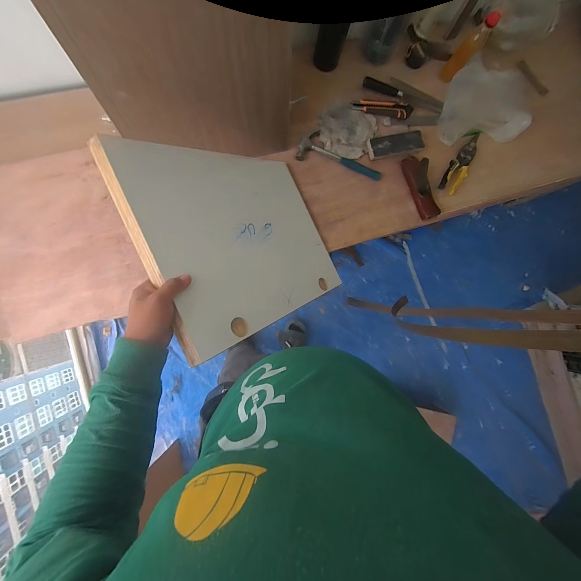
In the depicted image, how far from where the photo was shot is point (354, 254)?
1.397m

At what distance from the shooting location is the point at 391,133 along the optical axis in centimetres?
78.1

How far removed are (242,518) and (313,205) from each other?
718 mm

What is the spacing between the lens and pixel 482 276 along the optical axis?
150.2 centimetres

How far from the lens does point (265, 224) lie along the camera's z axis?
1.905 feet

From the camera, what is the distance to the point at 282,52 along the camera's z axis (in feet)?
1.689

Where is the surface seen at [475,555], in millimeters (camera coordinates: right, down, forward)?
(104, 149, 142)

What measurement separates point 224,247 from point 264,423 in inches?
16.40

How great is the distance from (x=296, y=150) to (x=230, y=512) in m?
0.799

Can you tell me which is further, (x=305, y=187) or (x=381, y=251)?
(x=381, y=251)

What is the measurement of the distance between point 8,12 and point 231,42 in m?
0.769

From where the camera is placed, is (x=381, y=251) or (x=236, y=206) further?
(x=381, y=251)

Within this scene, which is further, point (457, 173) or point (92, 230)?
point (457, 173)

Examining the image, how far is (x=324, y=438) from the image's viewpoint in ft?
0.730

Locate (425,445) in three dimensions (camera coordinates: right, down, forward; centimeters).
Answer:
(11.5, 13.2, 21.4)

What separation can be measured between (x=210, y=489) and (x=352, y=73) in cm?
106.4

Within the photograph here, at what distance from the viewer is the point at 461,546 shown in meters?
0.145

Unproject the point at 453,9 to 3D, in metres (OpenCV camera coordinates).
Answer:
(0.495, -0.853, 0.765)

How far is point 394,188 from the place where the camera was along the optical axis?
772 millimetres

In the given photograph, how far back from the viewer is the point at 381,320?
54.59 inches

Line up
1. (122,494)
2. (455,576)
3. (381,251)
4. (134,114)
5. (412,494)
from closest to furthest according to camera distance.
1. (455,576)
2. (412,494)
3. (122,494)
4. (134,114)
5. (381,251)

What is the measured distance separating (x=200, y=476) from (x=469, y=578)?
175 millimetres

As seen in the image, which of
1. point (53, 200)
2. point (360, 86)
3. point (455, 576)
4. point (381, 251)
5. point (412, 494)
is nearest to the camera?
point (455, 576)
